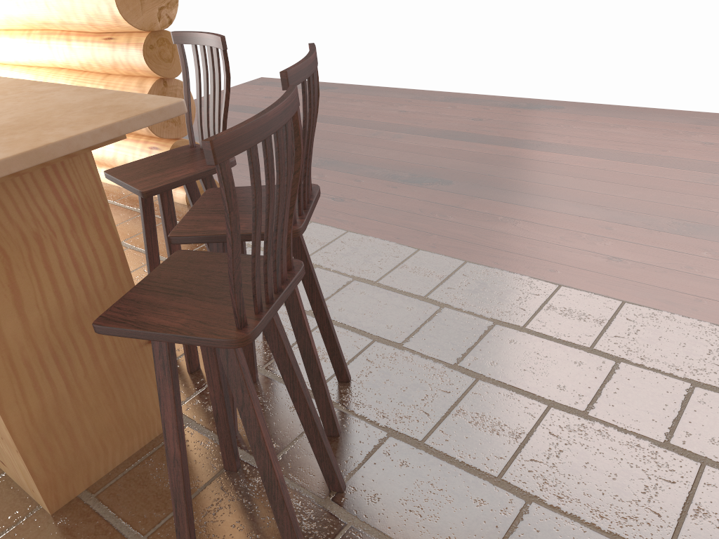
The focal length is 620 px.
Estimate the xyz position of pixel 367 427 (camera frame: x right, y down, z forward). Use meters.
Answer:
(0.03, 0.59, 2.31)

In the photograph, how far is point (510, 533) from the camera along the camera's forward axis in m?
1.87

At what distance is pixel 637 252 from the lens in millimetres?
3226

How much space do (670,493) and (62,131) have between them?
80.0 inches

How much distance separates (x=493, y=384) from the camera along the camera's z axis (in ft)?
8.05

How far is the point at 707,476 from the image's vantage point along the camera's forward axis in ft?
6.46

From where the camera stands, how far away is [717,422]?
2.16m

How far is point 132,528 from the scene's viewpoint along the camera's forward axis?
202 centimetres

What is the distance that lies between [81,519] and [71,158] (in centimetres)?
119

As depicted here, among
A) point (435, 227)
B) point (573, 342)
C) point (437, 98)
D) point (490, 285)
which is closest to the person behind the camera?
point (573, 342)

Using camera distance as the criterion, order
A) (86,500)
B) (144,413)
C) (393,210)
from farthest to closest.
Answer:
(393,210), (144,413), (86,500)

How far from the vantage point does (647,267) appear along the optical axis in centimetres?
309

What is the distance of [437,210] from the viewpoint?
392cm

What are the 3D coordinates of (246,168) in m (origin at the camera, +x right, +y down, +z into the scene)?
(-0.91, -0.81, 5.00)

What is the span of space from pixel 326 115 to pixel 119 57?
245 cm

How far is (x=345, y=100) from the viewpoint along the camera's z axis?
6.60 m

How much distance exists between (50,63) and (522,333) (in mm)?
4030

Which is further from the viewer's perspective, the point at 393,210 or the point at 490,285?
the point at 393,210

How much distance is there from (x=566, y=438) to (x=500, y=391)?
0.32 meters

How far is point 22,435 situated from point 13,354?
28cm

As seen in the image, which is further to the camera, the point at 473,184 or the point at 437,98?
the point at 437,98

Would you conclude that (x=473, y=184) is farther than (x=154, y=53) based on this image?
Yes

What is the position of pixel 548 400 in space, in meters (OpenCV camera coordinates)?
(0.71, 0.49, 2.34)
